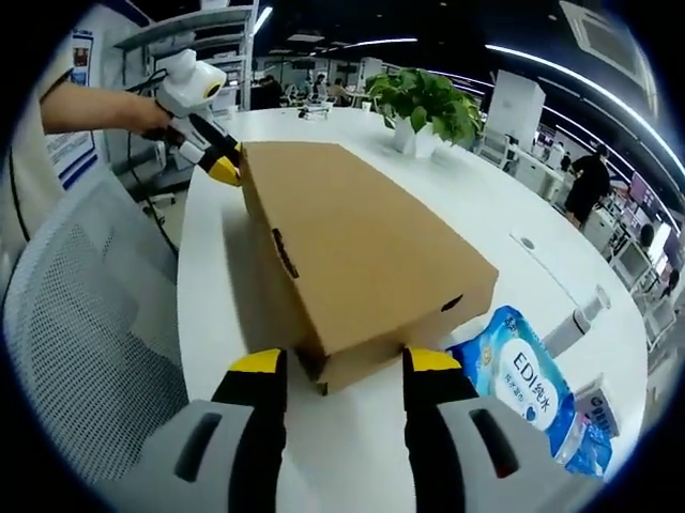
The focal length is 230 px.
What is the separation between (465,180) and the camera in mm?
577

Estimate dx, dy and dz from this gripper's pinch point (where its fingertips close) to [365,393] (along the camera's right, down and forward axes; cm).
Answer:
(0.7, 6.2, 3.3)

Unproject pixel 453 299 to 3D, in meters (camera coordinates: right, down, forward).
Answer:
(0.064, 0.028, 0.119)

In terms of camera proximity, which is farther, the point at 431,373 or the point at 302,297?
the point at 302,297

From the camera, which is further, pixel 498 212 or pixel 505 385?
pixel 498 212

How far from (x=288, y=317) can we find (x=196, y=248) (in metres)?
0.217

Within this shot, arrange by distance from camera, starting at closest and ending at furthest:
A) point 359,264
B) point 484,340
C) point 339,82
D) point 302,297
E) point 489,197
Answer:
point 302,297, point 359,264, point 484,340, point 489,197, point 339,82

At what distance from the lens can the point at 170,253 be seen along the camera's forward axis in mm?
240

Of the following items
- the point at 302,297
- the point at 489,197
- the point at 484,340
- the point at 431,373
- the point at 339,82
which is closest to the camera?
the point at 431,373

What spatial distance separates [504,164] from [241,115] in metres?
3.105

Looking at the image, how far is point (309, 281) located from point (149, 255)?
0.234 meters

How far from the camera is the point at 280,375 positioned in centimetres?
8.3

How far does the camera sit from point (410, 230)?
6.49 inches

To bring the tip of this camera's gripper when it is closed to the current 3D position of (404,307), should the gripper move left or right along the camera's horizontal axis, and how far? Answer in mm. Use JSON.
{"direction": "right", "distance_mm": 20}

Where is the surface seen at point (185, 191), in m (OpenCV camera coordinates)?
(-1.568, -0.606, 1.785)

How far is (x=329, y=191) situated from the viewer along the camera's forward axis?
0.190m

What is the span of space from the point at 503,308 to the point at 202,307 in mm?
313

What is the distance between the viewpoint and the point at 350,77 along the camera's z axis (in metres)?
4.940

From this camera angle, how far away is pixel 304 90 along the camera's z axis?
490.5 centimetres

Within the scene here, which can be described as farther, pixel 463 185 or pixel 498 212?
pixel 463 185

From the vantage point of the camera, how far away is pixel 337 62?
15.125 feet

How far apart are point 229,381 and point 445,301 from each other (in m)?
0.116

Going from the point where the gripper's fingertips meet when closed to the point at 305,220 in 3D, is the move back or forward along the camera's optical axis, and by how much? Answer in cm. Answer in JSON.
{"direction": "forward", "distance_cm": 2.3}

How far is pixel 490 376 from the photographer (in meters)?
0.136

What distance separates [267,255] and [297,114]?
1229 mm

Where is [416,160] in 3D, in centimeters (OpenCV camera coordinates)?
(22.4, -28.1, 62.3)

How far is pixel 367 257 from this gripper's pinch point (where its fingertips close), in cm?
5.3
